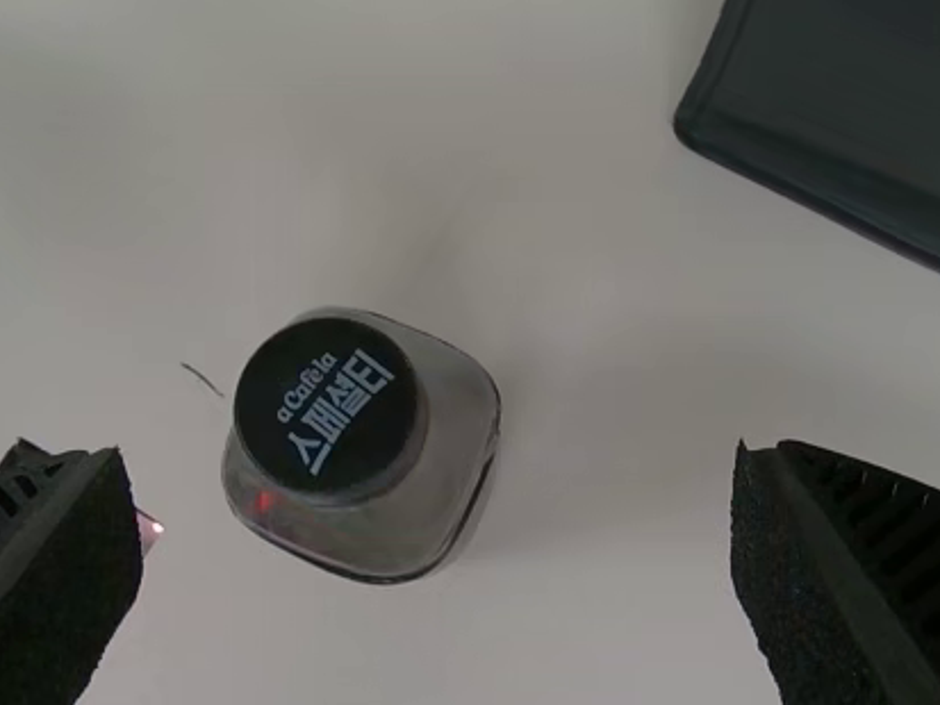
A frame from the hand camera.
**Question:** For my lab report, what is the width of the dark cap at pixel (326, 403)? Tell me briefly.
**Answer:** Around 1.5 inches, I'd say.

